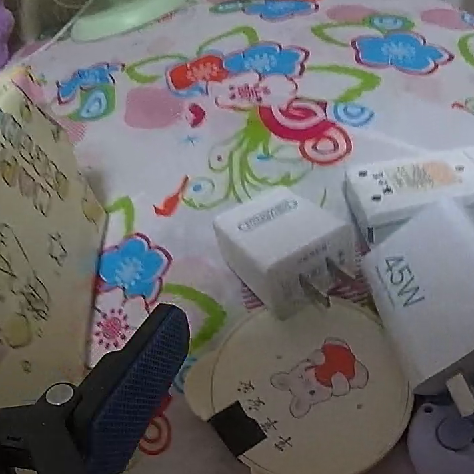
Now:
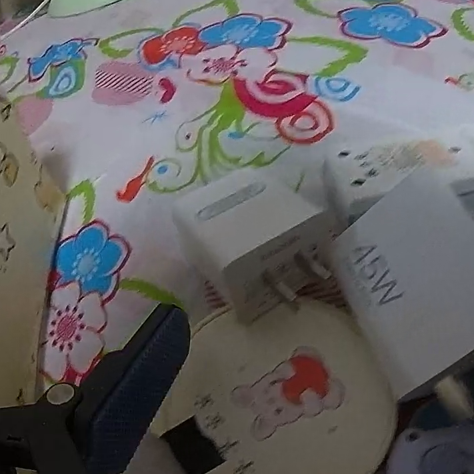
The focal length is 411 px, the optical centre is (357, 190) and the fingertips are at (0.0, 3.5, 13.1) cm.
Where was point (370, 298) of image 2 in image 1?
[396, 301]
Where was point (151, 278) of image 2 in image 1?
[191, 283]
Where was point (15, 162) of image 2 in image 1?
[65, 179]
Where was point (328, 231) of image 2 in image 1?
[351, 240]
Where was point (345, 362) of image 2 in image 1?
[369, 350]
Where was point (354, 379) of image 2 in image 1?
[377, 364]
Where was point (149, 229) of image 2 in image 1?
[187, 240]
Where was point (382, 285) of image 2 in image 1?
[407, 290]
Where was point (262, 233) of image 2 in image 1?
[293, 242]
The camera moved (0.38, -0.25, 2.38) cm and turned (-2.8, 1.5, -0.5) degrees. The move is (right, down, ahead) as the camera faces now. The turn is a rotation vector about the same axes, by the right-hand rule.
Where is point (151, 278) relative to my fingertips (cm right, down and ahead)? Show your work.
Same point in image 1: (191, 283)
Lens distortion: too large to triangulate
Depth by eye ≈ 14.6 cm
Right of the camera ≈ -8.2 cm
Down from the camera ≈ 3.5 cm
Offset = (right, down, depth) − fingertips = (-8.2, 3.5, 14.6) − (0.0, 3.5, 13.1) = (-8.2, 0.0, 1.5) cm
Between the fingers? no
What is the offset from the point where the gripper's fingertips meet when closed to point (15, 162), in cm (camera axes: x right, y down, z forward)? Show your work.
Same point in image 1: (65, 179)
Lens distortion: too large to triangulate
Depth by eye ≈ 12.2 cm
Right of the camera ≈ -13.8 cm
Down from the camera ≈ -1.2 cm
Offset = (right, down, depth) − fingertips = (-13.8, -1.2, 12.2) − (0.0, 3.5, 13.1) = (-13.8, -4.7, -0.9) cm
Between the fingers? no
